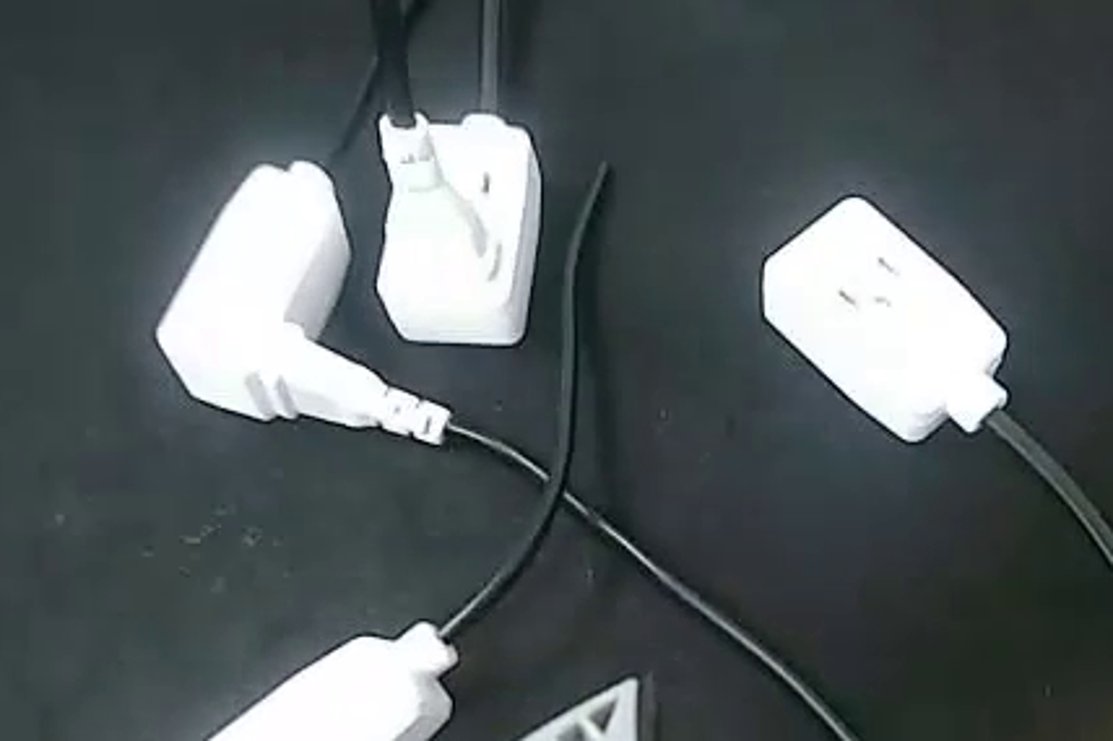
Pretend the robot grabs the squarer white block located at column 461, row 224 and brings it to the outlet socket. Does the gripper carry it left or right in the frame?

Right

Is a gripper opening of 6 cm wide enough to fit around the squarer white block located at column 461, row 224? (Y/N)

Y

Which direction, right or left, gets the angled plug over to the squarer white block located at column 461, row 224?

Right

